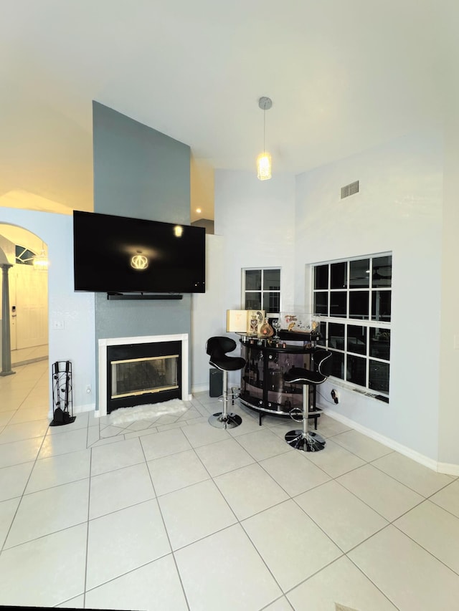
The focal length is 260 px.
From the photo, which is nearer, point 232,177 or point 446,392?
point 446,392

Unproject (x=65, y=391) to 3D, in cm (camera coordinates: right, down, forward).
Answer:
(-204, 107, 322)

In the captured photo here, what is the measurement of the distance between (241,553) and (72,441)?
6.84ft

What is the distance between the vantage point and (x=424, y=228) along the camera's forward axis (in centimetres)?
242

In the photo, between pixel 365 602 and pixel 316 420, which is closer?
pixel 365 602

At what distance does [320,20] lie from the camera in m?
1.82

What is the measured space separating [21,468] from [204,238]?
3.14 m

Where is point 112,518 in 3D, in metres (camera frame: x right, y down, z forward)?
(-0.79, 1.45, 1.75)

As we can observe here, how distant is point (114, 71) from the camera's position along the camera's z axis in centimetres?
265

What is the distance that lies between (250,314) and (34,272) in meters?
6.34

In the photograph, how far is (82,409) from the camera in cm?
335

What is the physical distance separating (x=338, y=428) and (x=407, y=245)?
2158mm

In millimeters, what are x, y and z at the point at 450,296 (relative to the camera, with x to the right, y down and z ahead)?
(1963, -83, 2297)

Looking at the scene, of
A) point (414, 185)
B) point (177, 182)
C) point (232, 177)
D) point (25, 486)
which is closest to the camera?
point (25, 486)

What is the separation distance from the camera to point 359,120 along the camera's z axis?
2.62 metres

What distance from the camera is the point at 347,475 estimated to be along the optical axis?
2209 millimetres

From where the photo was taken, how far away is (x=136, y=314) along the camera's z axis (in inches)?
137

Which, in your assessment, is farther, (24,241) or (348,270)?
(24,241)

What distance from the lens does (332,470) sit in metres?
2.27

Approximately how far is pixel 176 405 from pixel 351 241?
10.1 ft

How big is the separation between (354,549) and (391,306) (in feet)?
6.92

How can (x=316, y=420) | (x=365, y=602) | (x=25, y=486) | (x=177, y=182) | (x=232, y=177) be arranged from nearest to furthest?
1. (x=365, y=602)
2. (x=25, y=486)
3. (x=316, y=420)
4. (x=177, y=182)
5. (x=232, y=177)

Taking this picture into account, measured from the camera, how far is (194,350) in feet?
13.3
